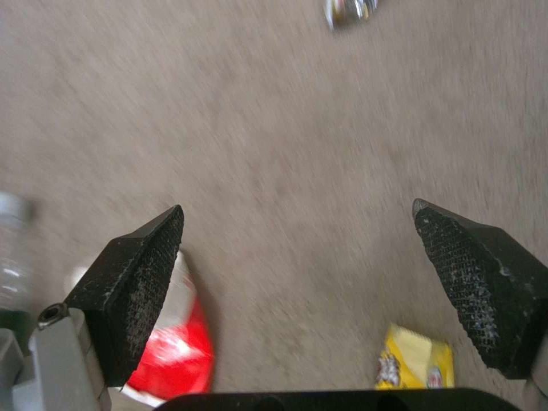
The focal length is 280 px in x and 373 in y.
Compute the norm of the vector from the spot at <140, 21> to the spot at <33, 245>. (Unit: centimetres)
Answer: 22.2 centimeters
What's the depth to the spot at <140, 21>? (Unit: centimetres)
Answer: 31.9 centimeters
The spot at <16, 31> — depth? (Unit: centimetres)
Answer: 33.3 centimeters
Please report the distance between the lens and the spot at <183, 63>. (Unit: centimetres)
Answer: 31.1 centimeters
